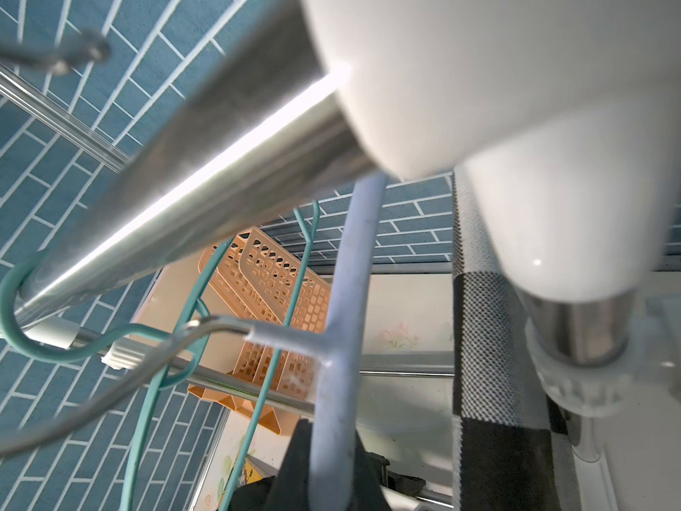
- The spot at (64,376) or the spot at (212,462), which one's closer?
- The spot at (64,376).
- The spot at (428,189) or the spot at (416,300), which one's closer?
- The spot at (428,189).
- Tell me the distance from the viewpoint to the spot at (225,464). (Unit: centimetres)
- Approximately 64.1 cm.
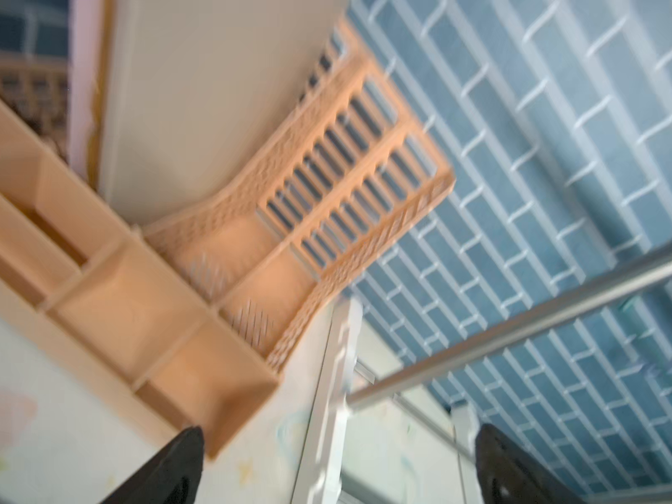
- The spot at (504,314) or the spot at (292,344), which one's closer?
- The spot at (292,344).
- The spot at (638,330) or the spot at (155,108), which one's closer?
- The spot at (155,108).
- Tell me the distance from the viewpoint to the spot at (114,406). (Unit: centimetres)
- Approximately 22.0 cm.
